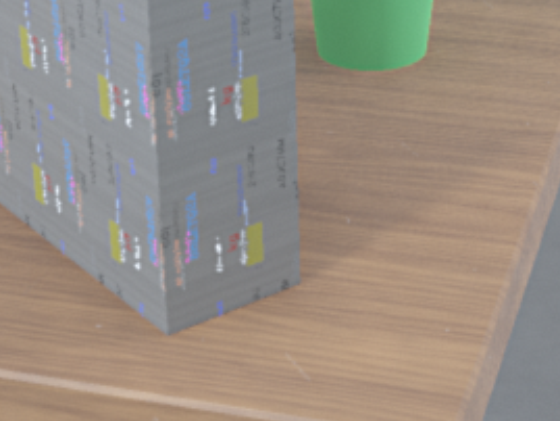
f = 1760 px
The camera sees the spot at pixel [161, 282] at a depth of 0.627 metres.
The depth of the spot at pixel [319, 157] is 0.760 metres.
Judging by eye, the spot at pixel [61, 92] is 0.649 metres from the camera.
The depth of the spot at pixel [155, 253] is 0.625 metres.
